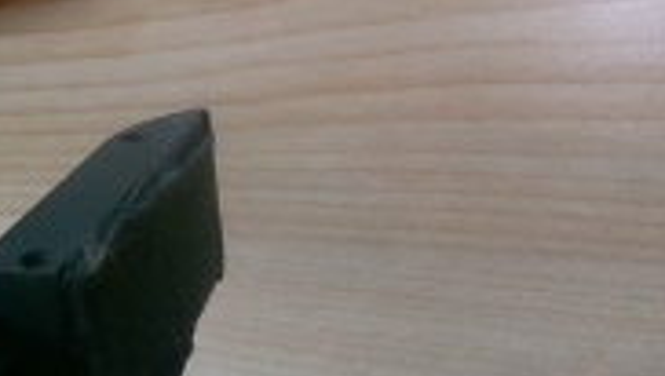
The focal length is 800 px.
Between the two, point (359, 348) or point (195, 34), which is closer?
point (359, 348)

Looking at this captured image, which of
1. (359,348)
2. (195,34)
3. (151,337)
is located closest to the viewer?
(151,337)

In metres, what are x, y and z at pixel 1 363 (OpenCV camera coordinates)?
(-0.026, 0.014, 0.070)

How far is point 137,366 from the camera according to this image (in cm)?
7.7

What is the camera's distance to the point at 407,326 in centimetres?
13.3

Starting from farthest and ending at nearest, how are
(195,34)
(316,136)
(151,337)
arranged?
(195,34)
(316,136)
(151,337)

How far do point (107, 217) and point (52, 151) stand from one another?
0.344 ft

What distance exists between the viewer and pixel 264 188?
156mm

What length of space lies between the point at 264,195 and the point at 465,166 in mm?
39

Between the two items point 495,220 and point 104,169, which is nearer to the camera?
point 104,169

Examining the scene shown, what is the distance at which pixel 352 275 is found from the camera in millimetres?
141

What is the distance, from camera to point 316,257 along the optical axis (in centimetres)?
14.4

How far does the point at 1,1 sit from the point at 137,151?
14.2 cm

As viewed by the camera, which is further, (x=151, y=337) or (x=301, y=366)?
(x=301, y=366)

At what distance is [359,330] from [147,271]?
61 mm

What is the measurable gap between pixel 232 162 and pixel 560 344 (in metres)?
0.07

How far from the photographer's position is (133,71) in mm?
183

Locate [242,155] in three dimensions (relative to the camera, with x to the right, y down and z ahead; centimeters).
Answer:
(-1.7, -0.7, 16.2)

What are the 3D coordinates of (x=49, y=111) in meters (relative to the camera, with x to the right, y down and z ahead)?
(-0.060, -0.017, 0.180)

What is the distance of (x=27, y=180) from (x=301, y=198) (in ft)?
0.19

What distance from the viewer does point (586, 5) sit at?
170mm

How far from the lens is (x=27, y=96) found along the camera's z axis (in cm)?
18.4

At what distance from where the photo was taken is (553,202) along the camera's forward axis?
14.1 cm
